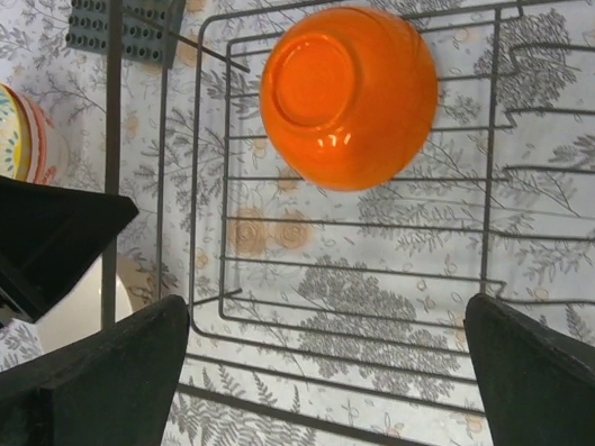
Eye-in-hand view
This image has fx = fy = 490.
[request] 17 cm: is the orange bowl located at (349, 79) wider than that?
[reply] no
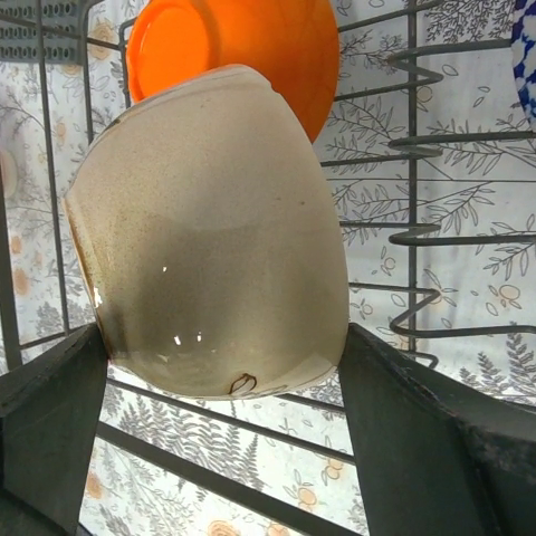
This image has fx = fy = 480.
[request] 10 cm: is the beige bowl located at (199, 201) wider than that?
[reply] no
